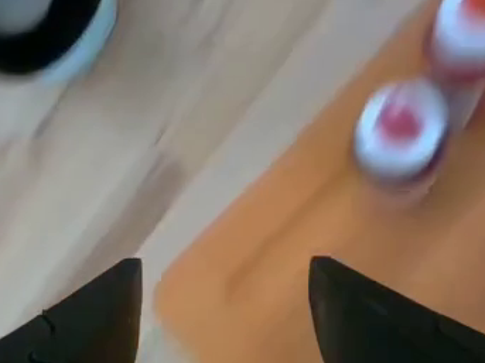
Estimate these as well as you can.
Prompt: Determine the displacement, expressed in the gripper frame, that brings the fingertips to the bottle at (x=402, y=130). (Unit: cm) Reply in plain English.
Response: Move 6.2 centimeters to the right, 2.5 centimeters up and 5.6 centimeters forward.

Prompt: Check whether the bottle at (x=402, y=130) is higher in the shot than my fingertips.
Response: Yes.

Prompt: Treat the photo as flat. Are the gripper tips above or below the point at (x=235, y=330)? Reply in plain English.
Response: In the photo, the gripper tips are above the point at (x=235, y=330).

